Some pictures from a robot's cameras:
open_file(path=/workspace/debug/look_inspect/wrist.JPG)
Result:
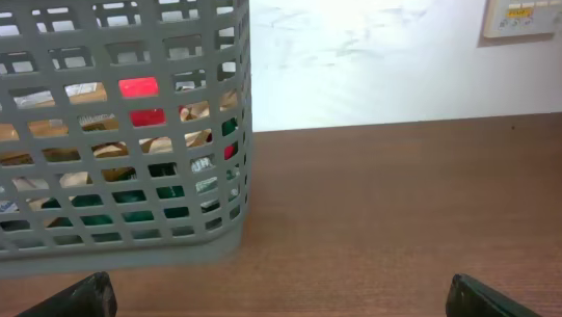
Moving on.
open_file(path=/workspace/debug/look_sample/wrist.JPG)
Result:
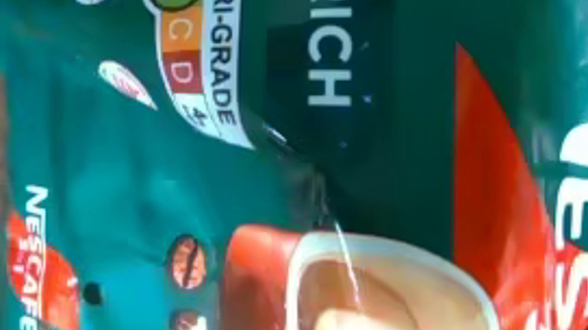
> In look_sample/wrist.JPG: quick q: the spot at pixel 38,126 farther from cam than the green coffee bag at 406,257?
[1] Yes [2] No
1
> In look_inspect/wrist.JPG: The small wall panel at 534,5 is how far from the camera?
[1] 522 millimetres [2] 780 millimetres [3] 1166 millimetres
1
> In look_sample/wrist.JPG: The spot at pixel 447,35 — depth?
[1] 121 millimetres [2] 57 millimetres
1
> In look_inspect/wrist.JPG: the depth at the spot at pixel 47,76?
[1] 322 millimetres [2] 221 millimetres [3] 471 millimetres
2
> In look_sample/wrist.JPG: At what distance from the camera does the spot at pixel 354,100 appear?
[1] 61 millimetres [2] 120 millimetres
2
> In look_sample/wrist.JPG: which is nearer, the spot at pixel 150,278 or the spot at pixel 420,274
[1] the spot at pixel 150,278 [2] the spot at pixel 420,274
2
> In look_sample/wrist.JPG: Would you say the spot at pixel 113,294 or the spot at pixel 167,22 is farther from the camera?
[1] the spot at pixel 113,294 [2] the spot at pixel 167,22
1
